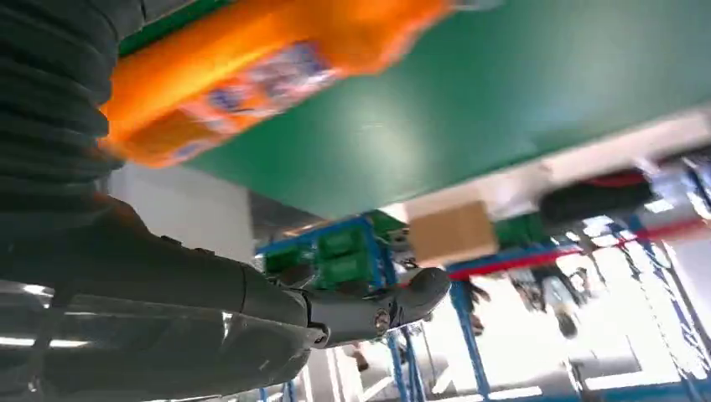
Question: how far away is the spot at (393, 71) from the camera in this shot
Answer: 36.5 cm

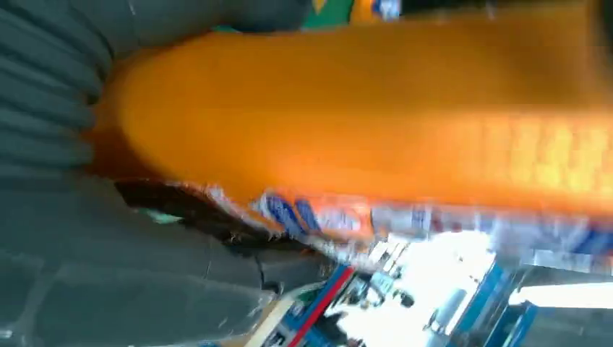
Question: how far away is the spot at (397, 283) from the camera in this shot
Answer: 393.3 cm

